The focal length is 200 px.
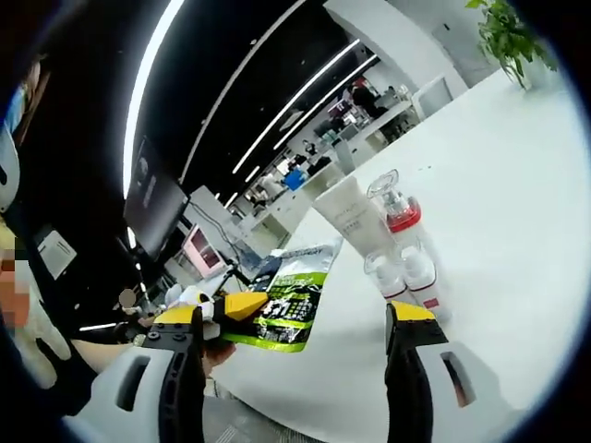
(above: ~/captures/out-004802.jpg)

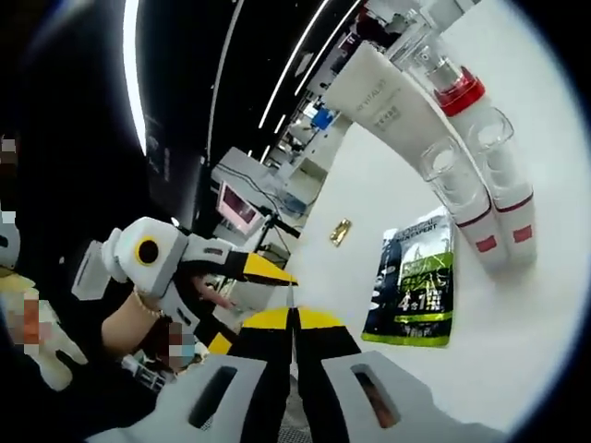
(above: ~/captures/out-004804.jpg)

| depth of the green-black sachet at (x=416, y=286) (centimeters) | 17.1 |
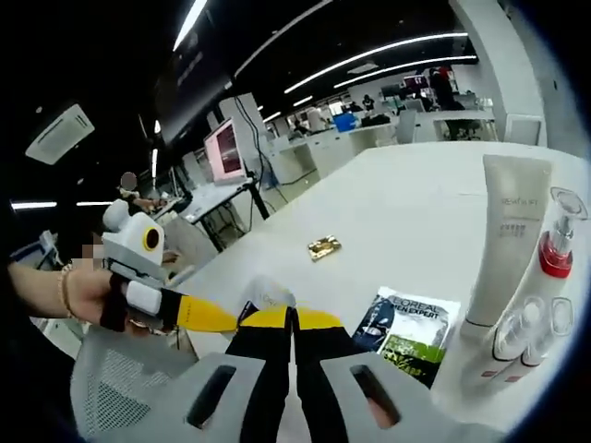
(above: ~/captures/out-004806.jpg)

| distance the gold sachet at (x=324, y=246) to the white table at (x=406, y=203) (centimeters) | 22.8 |
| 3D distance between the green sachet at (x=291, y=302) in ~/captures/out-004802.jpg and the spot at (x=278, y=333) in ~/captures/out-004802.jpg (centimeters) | 3.5 |
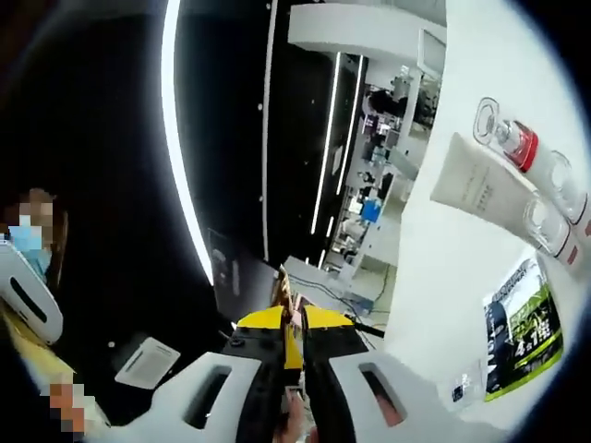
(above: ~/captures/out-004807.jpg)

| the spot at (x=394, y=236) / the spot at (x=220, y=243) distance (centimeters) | 247.5 |
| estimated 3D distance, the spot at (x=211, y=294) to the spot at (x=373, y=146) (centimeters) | 521.4 |
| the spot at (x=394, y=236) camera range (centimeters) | 251.2 |
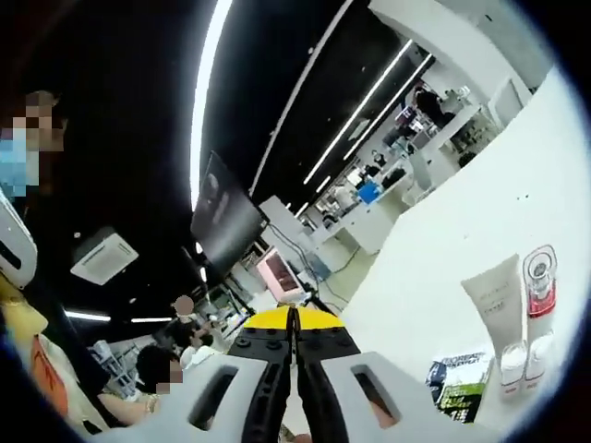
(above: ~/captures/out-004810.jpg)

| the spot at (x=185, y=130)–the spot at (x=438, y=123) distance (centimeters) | 402.9 |
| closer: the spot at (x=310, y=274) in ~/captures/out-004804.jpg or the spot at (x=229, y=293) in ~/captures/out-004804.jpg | spot at (x=310, y=274) in ~/captures/out-004804.jpg |
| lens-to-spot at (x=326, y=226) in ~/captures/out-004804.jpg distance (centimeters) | 54.3 |
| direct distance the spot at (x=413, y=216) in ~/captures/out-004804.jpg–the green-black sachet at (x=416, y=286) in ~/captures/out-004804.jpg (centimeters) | 10.9 |
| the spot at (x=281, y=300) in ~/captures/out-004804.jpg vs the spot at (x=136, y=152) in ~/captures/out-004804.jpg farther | spot at (x=136, y=152) in ~/captures/out-004804.jpg |
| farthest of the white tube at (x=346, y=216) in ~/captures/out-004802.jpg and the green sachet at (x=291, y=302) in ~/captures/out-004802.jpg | white tube |
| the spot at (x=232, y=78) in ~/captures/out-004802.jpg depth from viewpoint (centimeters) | 220.8 |
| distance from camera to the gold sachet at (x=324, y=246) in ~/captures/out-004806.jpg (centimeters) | 39.2 |
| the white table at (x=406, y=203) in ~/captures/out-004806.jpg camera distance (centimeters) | 40.6 |
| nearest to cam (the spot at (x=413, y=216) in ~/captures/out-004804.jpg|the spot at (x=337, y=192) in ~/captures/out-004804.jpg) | spot at (x=413, y=216) in ~/captures/out-004804.jpg |
